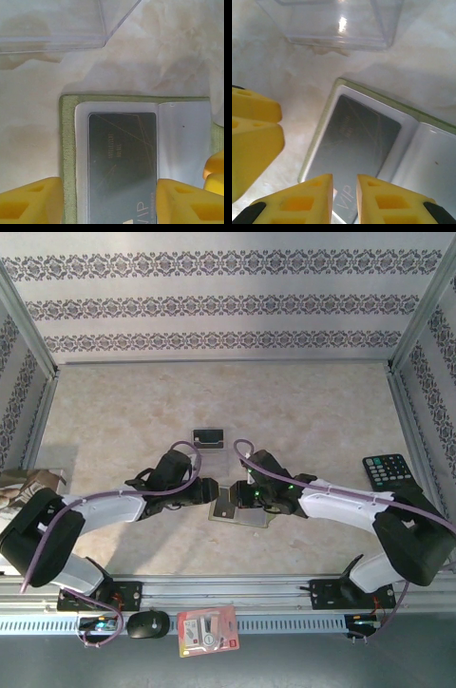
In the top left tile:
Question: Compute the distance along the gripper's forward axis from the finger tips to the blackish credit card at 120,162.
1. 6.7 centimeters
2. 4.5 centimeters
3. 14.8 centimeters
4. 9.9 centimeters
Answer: 2. 4.5 centimeters

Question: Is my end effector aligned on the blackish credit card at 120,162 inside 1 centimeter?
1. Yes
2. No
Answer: 2. No

